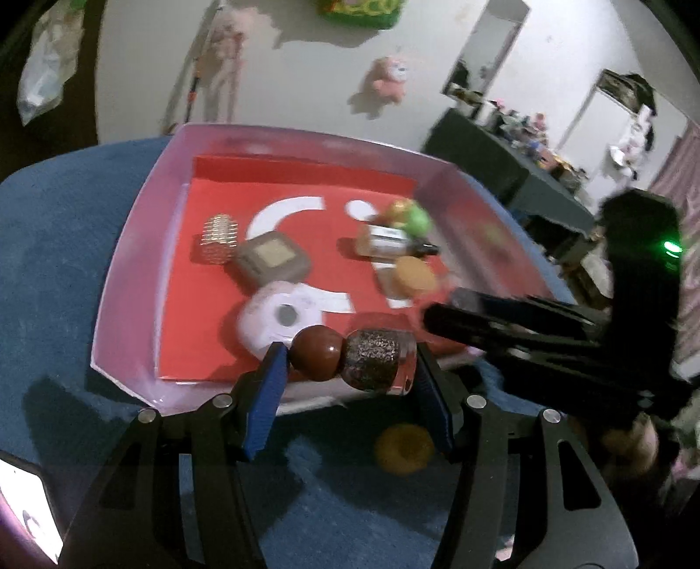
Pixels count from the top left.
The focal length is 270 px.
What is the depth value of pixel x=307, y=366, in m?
About 0.109 metres.
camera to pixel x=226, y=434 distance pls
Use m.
Roughly 0.062 metres from the viewpoint.
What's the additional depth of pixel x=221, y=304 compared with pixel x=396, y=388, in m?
by 0.060 metres
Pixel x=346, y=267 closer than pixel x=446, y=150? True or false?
True
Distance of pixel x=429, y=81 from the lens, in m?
Estimated at 1.089 metres.
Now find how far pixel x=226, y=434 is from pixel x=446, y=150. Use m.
roughly 1.528 metres
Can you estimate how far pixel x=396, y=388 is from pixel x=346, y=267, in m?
The distance is about 0.136 metres.
